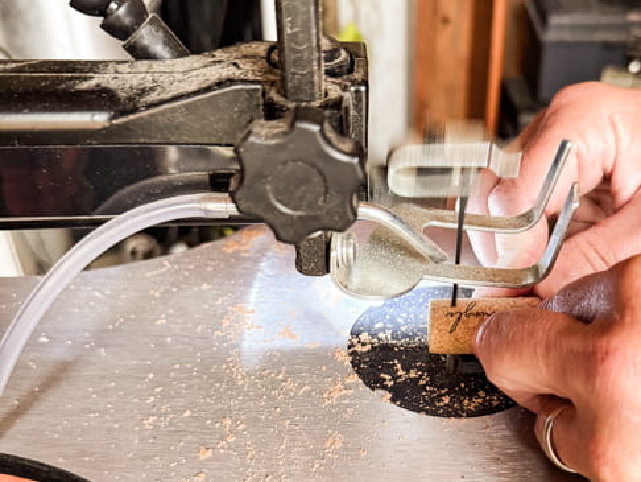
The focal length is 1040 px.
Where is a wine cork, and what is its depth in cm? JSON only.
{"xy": [466, 321], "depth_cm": 37.7}
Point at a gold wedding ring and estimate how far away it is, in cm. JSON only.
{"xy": [549, 439], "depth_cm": 33.2}
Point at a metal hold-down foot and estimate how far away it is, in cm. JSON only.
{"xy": [422, 254], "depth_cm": 35.6}
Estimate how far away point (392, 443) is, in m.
0.351
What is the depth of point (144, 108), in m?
0.296
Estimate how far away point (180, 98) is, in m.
0.294
